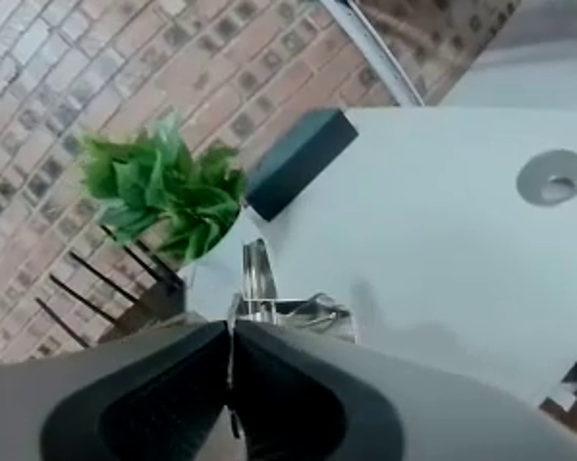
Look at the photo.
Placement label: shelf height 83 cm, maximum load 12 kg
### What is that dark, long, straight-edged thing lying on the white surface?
A dark rectangular block

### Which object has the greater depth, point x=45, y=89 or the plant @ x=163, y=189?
Point x=45, y=89.

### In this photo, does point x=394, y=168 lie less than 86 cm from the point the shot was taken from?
Yep.

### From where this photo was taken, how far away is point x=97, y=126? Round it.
52 cm.

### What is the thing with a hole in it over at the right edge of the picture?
A grey round object

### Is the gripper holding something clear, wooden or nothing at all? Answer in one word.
Clear

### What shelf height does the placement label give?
The label gives a shelf height of 83 cm.

